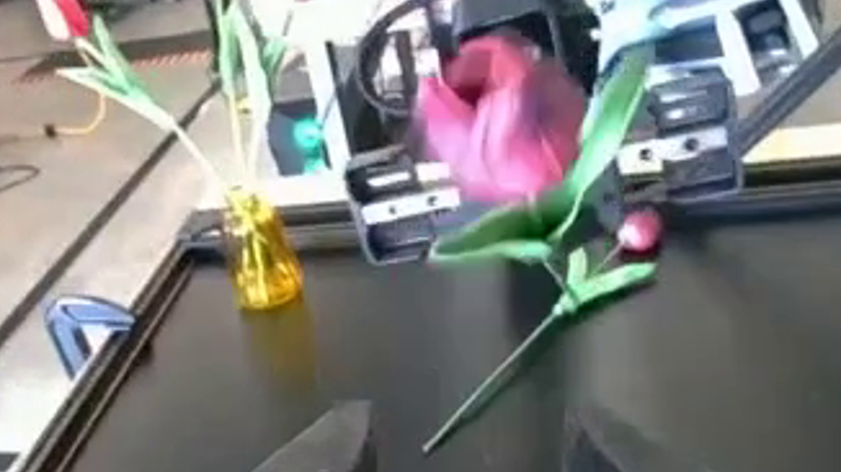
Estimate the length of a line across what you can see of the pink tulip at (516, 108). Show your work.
Physical size ~ 6.8 cm
Opposite edges: (449, 167), (560, 71)
Size in pixels = sqrt((560 - 449)**2 + (167 - 71)**2) = 147 px
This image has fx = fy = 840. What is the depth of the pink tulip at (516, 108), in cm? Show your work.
Distance = focal length * physical size / size in pixels = 840 * 6.8 / 147 = 38.9 cm
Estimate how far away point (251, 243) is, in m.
0.764
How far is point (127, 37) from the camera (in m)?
5.158
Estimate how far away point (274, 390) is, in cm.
68.4
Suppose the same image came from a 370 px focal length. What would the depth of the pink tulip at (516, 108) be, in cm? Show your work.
Distance = focal length * physical size / size in pixels = 370 * 6.8 / 147 = 17.1 cm
